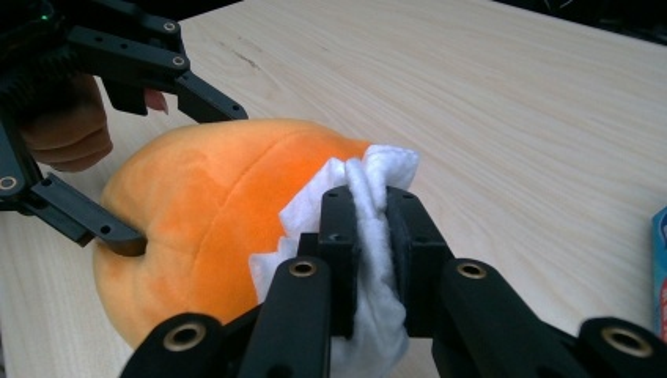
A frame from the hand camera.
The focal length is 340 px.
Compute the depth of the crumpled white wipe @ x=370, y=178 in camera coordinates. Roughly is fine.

4 inches

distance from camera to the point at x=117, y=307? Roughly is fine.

5 inches

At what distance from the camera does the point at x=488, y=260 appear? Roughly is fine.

8 inches

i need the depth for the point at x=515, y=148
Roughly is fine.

11 inches

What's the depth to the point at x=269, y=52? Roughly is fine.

16 inches

